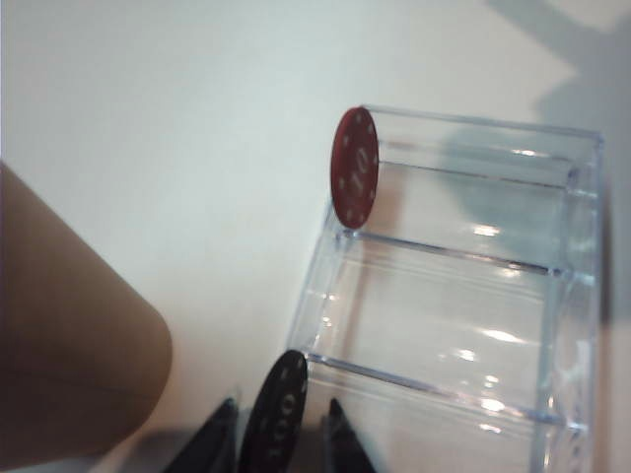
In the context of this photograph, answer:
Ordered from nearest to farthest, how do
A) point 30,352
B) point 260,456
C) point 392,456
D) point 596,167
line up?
point 30,352 < point 260,456 < point 392,456 < point 596,167

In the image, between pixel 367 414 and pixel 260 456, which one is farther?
pixel 367 414

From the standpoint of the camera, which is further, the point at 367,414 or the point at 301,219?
the point at 301,219

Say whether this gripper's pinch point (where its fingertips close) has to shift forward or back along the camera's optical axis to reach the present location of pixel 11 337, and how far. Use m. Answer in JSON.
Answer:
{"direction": "back", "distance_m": 0.022}

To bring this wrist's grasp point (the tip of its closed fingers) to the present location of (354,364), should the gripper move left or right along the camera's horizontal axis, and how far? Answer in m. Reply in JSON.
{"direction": "right", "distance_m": 0.019}

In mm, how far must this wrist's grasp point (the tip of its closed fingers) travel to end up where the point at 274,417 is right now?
11

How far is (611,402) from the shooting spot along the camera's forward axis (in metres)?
0.124

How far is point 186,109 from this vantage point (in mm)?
193

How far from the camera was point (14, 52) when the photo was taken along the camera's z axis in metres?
0.226

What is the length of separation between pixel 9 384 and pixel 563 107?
18.7 centimetres

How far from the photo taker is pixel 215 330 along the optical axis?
0.148 m

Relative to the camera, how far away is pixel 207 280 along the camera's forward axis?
0.156 m

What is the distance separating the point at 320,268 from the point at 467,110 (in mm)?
86

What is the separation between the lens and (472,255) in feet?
0.485

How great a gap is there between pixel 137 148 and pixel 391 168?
0.106m

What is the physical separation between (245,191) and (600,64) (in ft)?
0.485

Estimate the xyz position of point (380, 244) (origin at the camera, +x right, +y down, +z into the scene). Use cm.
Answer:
(1.9, 0.2, 15.4)

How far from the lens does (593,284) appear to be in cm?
13.9

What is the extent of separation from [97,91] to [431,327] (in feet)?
0.587

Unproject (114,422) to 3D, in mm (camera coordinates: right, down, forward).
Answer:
(-56, 49, 120)

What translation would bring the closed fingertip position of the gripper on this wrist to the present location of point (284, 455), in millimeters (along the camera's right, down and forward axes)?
(-1, 19, 23)

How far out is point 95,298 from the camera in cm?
10.1

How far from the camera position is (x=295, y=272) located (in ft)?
0.503

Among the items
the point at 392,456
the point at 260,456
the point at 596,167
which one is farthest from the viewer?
the point at 596,167

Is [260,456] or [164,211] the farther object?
[164,211]

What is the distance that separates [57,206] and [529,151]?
182 millimetres

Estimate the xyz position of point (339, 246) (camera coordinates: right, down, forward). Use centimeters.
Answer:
(0.5, 0.3, 15.5)
